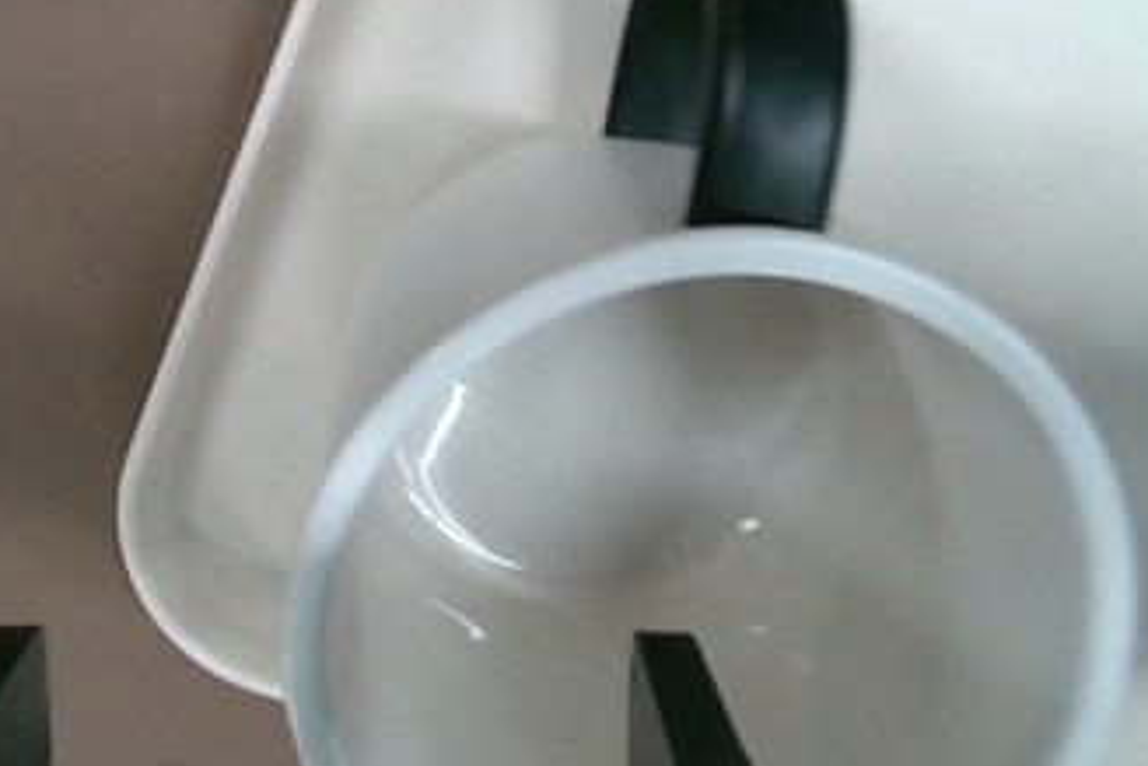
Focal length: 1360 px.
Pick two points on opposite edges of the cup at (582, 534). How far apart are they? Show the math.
Real size ≈ 8.6 cm
Edges: (289, 698), (985, 309)
Size in pixels = sqrt((985 - 289)^2 + (698 - 309)^2) = 797 px
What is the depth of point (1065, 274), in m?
0.229
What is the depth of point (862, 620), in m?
0.208
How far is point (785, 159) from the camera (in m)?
0.145
